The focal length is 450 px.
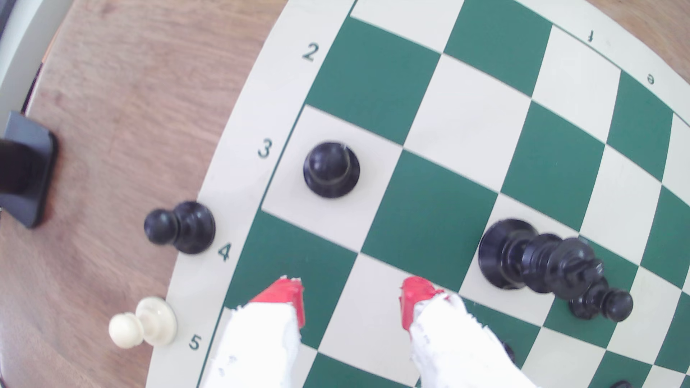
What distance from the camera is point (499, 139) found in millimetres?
150

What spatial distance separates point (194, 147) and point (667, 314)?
0.21 m

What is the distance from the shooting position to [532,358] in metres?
0.15

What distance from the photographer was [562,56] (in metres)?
0.15

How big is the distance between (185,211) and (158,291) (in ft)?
0.12

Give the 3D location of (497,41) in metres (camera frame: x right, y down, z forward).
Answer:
(0.051, -0.061, 0.151)

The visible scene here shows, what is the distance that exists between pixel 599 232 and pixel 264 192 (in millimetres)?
127

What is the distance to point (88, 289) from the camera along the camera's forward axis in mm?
148

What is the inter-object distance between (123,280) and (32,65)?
164mm

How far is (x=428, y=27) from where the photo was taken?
15.1 cm

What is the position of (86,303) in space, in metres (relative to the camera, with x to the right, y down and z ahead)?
(-0.117, 0.043, 0.148)

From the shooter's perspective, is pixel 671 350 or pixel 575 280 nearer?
pixel 575 280

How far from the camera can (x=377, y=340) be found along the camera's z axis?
148 mm

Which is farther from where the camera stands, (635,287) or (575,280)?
(635,287)

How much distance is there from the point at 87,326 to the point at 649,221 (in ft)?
0.81

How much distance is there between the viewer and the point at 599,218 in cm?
15.0

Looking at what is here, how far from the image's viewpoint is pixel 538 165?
0.15 m

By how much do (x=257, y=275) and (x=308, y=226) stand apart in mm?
25

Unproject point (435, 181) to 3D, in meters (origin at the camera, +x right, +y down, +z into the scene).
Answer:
(0.025, -0.007, 0.150)

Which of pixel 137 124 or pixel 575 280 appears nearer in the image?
pixel 575 280

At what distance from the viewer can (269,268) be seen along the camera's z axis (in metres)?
0.15
